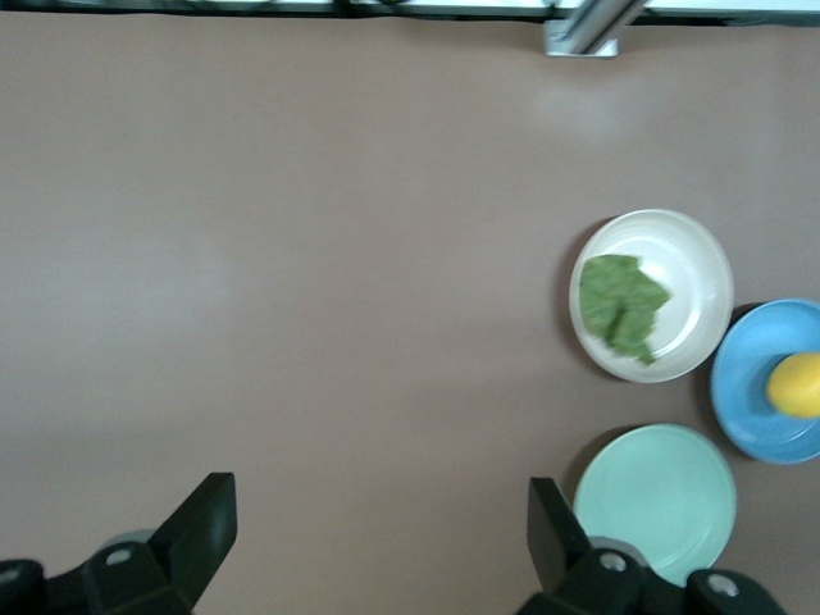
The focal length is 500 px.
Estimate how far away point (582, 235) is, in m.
0.58
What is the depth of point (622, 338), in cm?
57.4
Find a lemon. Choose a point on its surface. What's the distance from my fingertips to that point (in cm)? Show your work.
Where the fingertips would meet: pixel (382, 500), depth ≈ 16.4 cm
Lemon: pixel (792, 387), depth ≈ 56.0 cm
Forward = object depth - fingertip depth = 56.0 - 16.4 = 39.6 cm
Right of the fingertips ≈ 44.1 cm
Down from the fingertips ≈ 2.3 cm
Total distance = √(forward² + right² + down²) = √(39.6² + 44.1² + 2.3²) = 59.3 cm
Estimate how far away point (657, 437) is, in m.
0.58
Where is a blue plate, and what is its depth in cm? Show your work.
Pixel: (778, 329)
Edges: (765, 304), (765, 460)
Apparent size = 460 - 304 = 156 px
Physical size ≈ 18.7 cm
Distance from the camera = focal length × physical size / apparent size = 500 × 18.7 / 156 = 59.9 cm
